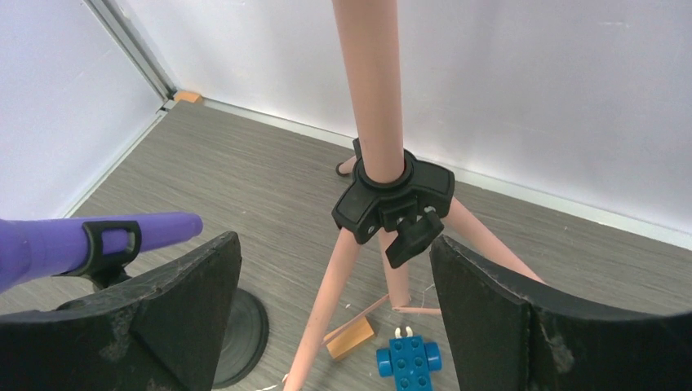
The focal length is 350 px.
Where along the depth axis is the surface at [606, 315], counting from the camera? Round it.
6 cm

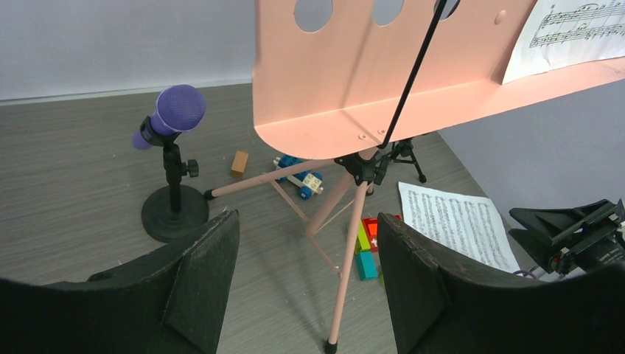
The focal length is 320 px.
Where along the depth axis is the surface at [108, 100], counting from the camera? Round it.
66 cm

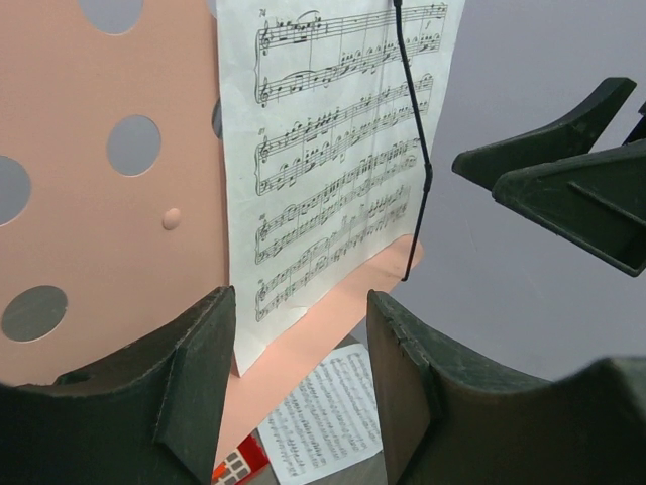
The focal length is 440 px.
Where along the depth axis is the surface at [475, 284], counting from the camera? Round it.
77 cm

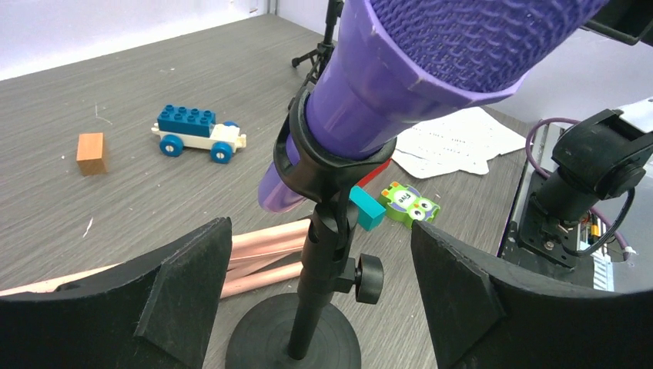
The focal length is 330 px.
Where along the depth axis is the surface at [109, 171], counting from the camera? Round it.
39 cm

